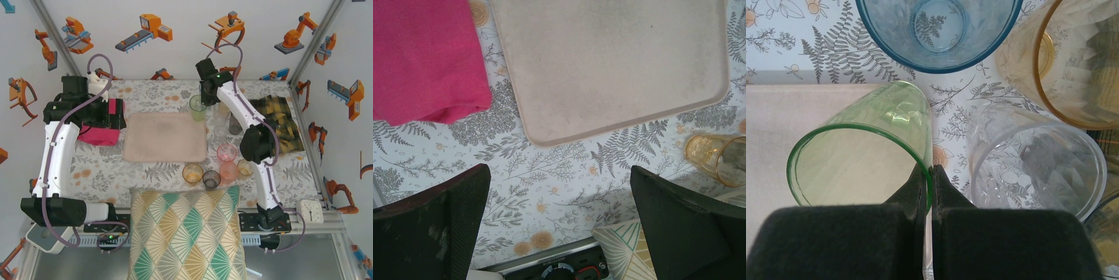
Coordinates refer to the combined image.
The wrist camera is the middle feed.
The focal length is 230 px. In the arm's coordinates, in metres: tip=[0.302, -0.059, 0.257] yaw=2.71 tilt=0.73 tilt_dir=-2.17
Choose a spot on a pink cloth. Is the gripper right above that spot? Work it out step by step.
Pink cloth: at (425, 58)
Where the gripper would land: (540, 130)
Error right in the image ≈ -0.155 m
Error up in the image ≈ 0.105 m
Image right, in the arm's axes = (cos(yaw), sin(yaw)) = (cos(2.71), sin(2.71)) = (-0.908, 0.418)
Image up, in the arm's axes = (-sin(yaw), cos(yaw)) = (-0.418, -0.908)
Move = error right · image right + error up · image up = -0.155 · (-0.908, 0.418) + 0.105 · (-0.418, -0.908) = (0.097, -0.160) m
Target = tip + move = (0.302, -0.059) + (0.097, -0.160) = (0.399, -0.219) m
Distance to move = √(0.097² + (-0.160)²) = 0.187 m
Lined up (within 0.02 m)? 0.187 ≥ 0.02, so no
